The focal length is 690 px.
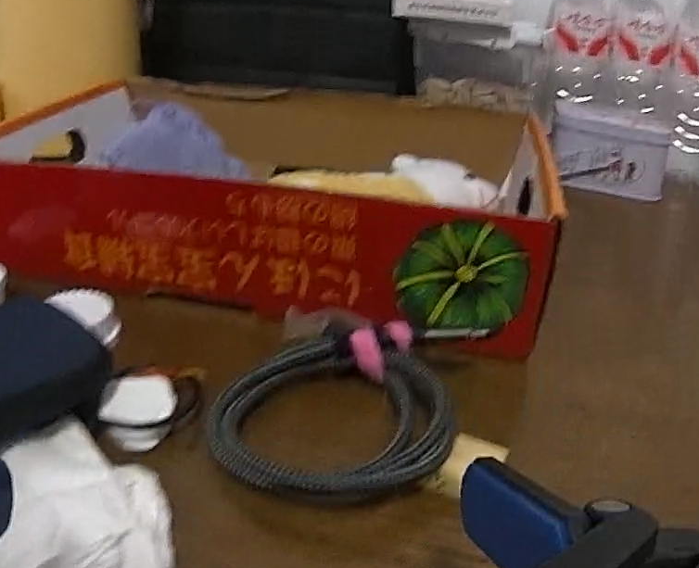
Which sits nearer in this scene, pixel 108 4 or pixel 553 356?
pixel 553 356

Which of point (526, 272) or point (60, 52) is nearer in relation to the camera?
point (526, 272)

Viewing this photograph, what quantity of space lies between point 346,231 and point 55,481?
162 mm

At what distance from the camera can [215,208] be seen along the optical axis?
1.012 ft

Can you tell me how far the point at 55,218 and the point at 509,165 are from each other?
1.061 ft

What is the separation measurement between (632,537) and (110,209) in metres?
0.29

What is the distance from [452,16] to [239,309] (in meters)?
0.33

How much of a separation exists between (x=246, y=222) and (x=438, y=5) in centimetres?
31.8

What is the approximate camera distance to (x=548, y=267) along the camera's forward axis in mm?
290

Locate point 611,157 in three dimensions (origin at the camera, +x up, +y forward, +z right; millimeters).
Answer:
(108, 556, 227)

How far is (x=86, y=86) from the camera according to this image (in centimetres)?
54.5

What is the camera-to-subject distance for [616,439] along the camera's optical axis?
0.867ft

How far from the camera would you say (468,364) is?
1.009 ft

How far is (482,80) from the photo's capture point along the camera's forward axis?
0.57 metres

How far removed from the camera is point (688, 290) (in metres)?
0.40

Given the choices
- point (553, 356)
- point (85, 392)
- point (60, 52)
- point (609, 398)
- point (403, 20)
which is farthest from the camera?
point (403, 20)

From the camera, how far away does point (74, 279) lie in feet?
1.13

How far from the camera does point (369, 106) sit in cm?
50.1

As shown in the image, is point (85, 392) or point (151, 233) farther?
point (151, 233)

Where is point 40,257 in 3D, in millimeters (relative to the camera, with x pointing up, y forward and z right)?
(15, 343, -165)

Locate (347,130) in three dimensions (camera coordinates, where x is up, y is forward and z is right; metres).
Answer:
(0.116, 0.513, 0.000)

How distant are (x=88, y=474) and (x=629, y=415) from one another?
219 mm

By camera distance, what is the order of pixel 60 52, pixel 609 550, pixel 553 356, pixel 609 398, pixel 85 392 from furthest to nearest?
1. pixel 60 52
2. pixel 553 356
3. pixel 609 398
4. pixel 85 392
5. pixel 609 550
